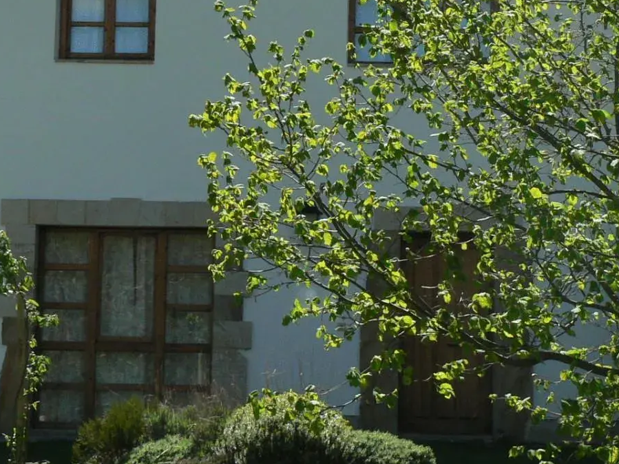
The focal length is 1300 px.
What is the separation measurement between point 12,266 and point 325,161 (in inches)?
201

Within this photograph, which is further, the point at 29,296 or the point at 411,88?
the point at 29,296

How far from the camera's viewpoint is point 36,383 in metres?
9.97

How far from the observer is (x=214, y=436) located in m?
8.89

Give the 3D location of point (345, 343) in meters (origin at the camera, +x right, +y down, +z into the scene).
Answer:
(0.35, 1.09, 12.70)

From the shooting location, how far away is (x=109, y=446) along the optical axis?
9.52m

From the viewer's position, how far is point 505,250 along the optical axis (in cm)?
745

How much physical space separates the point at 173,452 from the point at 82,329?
439 centimetres

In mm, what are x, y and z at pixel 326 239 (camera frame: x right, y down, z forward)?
(61, 26, 4608)

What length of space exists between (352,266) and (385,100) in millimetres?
728

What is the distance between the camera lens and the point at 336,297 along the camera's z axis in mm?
4742

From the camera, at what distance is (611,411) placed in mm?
4053

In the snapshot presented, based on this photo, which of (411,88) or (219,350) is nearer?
(411,88)

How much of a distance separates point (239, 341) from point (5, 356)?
7.52 feet

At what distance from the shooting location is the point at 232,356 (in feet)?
41.7

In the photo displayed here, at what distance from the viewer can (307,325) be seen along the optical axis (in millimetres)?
12801

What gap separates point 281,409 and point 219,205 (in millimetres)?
878

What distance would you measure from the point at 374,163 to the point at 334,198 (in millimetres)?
219

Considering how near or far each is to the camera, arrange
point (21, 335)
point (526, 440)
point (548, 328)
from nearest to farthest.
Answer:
point (548, 328)
point (21, 335)
point (526, 440)

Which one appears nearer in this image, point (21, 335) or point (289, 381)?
point (21, 335)

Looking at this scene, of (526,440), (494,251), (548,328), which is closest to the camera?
(548,328)

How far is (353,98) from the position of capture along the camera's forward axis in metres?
5.11

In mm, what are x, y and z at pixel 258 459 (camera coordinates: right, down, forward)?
(-331, 1482, 8489)
